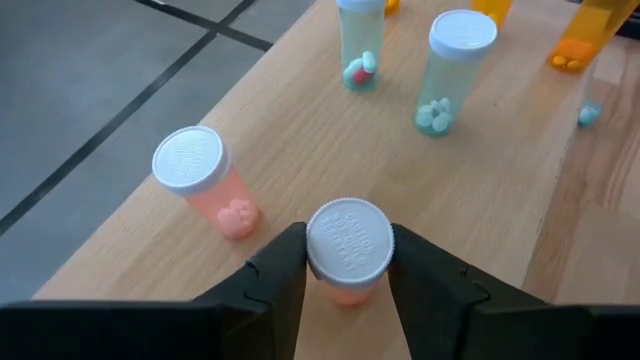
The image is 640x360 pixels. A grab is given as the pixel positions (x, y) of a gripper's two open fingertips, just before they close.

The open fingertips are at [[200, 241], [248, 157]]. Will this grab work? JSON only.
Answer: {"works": true}

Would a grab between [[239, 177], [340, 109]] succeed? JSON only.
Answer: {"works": false, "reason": "finger_hits_object"}

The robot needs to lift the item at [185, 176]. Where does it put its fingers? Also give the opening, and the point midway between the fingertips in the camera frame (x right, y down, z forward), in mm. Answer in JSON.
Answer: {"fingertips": [[169, 230], [262, 160]], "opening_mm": 49, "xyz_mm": [-45, 5, 141]}

